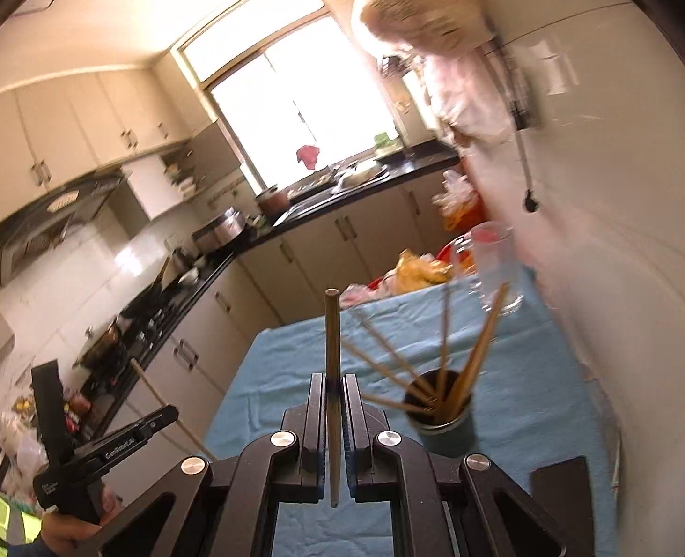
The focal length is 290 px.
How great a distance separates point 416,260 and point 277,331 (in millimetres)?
502

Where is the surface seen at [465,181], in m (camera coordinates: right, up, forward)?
(0.520, 0.416, 1.091)

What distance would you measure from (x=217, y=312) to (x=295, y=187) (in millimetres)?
1130

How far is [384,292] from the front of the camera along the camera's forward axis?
0.998 m

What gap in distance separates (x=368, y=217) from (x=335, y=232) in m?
0.201

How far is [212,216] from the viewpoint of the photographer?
2166 millimetres

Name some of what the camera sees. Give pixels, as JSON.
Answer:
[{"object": "darker chopstick", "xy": [332, 339]}]

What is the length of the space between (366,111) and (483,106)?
4.760ft

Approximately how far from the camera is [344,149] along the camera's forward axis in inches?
74.06

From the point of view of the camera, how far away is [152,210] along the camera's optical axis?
1447mm

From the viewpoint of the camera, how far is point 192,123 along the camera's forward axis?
1.764 metres

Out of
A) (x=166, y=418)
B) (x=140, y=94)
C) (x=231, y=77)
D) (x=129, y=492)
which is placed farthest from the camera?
(x=231, y=77)

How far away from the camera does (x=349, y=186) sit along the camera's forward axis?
1576 mm

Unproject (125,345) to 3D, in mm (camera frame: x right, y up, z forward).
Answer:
(-1125, -317, 1152)

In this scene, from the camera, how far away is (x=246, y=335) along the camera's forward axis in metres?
1.599

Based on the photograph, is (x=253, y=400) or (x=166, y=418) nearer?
(x=166, y=418)

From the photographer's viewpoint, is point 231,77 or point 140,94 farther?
point 231,77

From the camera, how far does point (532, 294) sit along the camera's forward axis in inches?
18.02
